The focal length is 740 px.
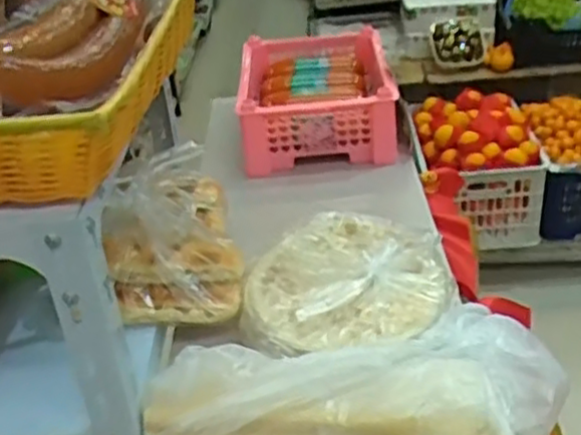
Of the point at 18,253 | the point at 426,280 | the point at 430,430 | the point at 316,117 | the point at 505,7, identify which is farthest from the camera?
the point at 505,7

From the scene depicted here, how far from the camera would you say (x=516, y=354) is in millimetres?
626

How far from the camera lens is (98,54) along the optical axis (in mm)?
565

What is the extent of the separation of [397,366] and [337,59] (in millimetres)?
583

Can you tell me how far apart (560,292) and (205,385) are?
1.694m

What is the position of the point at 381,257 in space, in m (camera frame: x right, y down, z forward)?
(0.087, 0.038, 0.697)

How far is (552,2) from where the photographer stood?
6.537 feet

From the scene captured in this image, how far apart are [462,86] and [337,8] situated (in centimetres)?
41.6

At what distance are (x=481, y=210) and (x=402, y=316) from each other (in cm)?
133.9

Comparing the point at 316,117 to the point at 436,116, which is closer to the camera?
the point at 316,117

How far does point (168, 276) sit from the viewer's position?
706 mm

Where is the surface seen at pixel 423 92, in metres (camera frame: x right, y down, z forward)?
(0.372, -0.349, 2.042)

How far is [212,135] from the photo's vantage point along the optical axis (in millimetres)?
1190

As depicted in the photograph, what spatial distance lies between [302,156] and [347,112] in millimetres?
88

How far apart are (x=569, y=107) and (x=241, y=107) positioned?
1.418 meters

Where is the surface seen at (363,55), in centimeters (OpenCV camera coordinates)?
(10.6, -23.4, 106.1)

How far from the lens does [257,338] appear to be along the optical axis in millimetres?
675

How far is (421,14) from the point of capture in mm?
1993

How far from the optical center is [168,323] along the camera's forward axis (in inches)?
27.69

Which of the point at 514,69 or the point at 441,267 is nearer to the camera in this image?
the point at 441,267

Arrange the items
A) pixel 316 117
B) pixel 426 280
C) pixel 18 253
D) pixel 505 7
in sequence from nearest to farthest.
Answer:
pixel 18 253 → pixel 426 280 → pixel 316 117 → pixel 505 7

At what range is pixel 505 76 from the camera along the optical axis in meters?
2.048

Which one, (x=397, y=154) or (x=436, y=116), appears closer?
(x=397, y=154)
